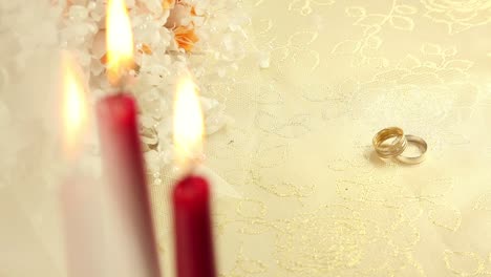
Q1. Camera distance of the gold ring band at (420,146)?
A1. 27.8 in

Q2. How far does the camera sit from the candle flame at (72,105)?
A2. 16.6 in

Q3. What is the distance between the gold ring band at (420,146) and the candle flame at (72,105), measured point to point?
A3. 13.4 in

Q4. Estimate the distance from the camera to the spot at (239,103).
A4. 29.5 in

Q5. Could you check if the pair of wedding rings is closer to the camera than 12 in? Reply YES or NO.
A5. NO

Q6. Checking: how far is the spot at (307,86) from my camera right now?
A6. 30.1 in

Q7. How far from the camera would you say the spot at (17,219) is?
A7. 24.5 in

